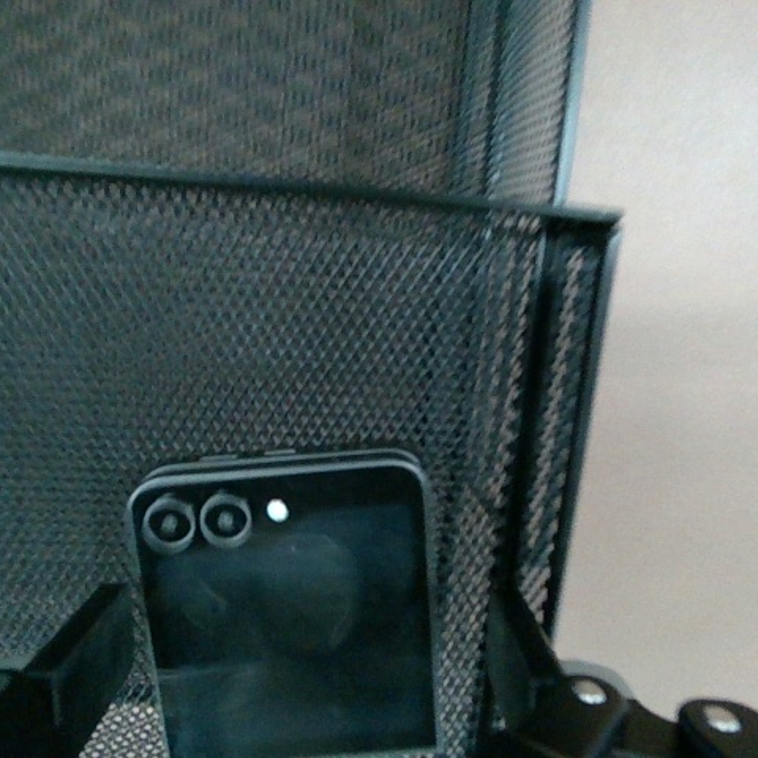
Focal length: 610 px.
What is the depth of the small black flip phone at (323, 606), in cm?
15.2
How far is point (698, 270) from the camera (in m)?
0.284
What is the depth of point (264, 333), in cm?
25.9
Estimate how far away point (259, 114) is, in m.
0.253
